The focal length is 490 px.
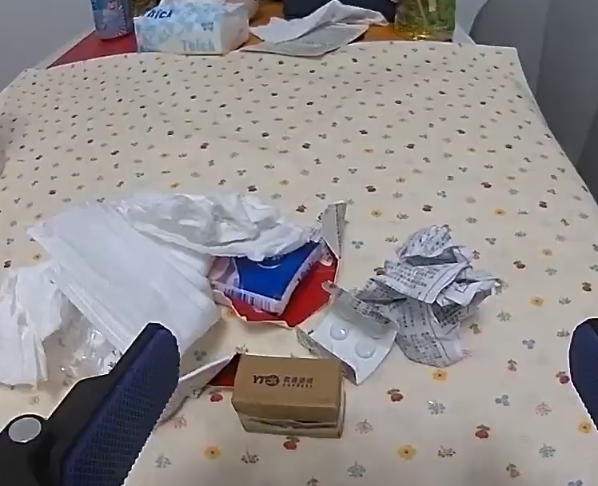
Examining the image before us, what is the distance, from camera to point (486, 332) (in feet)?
0.837

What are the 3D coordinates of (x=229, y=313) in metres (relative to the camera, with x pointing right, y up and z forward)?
(-0.041, -0.041, 0.280)

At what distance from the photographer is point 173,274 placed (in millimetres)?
249

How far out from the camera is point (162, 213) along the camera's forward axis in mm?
263

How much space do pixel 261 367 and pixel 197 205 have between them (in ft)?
0.320

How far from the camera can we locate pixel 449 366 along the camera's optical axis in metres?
0.242

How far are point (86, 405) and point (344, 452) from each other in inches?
6.16

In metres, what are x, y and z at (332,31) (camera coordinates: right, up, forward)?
(0.043, 0.298, 0.650)

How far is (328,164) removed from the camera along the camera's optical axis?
39.2cm

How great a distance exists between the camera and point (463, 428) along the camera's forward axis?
0.700 feet

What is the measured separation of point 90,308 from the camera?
8.16 inches

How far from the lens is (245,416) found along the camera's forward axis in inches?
8.24

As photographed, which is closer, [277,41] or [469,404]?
[469,404]

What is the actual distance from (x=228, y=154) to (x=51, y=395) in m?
0.244

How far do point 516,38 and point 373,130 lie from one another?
44.2cm

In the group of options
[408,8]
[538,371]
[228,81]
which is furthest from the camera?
[408,8]

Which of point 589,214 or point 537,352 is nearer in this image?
point 537,352

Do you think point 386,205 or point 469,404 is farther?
point 386,205

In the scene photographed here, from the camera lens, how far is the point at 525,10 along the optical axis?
66.7 centimetres

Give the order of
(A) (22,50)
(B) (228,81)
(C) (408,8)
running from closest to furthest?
1. (B) (228,81)
2. (C) (408,8)
3. (A) (22,50)

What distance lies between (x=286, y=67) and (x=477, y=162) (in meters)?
0.276

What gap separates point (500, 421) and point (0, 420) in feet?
0.859

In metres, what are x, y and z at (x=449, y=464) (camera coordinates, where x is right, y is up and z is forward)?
(0.064, -0.102, 0.200)
